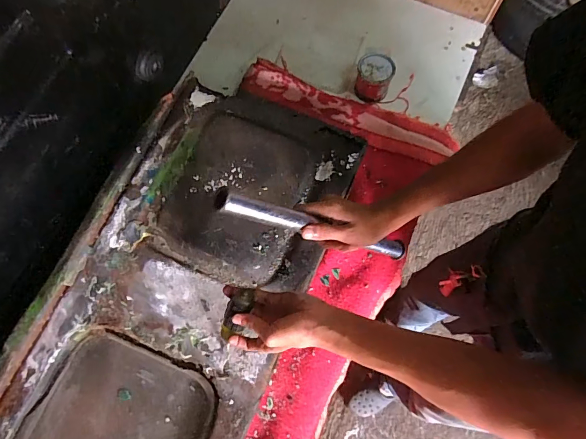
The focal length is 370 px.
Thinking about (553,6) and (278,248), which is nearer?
(278,248)

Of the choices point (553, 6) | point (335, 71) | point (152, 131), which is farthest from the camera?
point (553, 6)

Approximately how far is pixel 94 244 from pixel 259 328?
1.117 feet

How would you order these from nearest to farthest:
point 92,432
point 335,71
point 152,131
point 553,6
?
point 92,432, point 152,131, point 335,71, point 553,6

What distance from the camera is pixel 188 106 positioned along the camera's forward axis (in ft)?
2.256

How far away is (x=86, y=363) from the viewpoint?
1.911ft

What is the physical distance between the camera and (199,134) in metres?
0.676

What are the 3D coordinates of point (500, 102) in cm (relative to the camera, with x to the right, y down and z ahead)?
(84.1, -47.5, 149.9)

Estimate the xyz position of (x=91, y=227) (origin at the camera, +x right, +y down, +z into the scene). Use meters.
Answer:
(-0.335, 0.013, 0.622)

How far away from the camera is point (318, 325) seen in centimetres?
44.9

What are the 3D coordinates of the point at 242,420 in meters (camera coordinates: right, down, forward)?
(-0.075, 0.299, 0.550)

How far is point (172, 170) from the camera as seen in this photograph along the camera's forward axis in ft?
2.165

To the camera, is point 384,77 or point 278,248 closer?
point 278,248

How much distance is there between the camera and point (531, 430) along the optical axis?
0.327 meters

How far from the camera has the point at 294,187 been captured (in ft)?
2.138

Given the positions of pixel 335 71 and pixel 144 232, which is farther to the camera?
pixel 335 71

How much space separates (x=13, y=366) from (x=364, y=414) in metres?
0.974

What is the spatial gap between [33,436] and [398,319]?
36.00 inches

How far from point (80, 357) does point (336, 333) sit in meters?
0.415

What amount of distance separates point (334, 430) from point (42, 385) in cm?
92.0

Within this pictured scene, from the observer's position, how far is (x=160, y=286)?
60.6cm

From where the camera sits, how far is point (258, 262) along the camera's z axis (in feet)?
2.042

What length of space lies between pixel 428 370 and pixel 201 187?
455 mm
